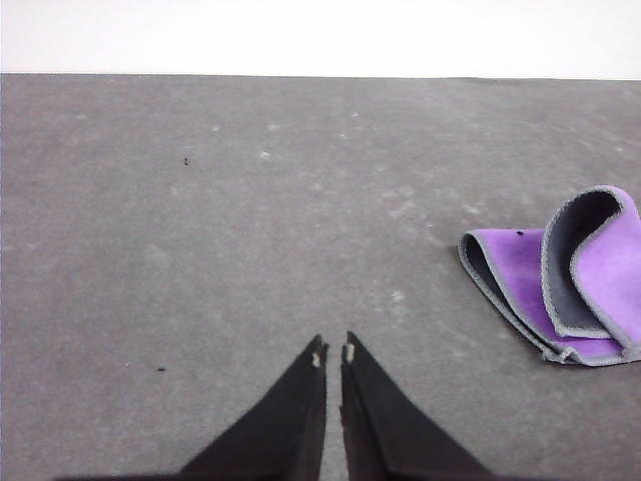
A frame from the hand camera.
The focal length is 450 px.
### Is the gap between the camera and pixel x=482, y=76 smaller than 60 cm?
No

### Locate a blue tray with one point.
I can't spot any blue tray.

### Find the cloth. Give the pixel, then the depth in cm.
x=571, y=285, 29.6 cm

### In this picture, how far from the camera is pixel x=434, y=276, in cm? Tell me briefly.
33.2 cm from the camera.

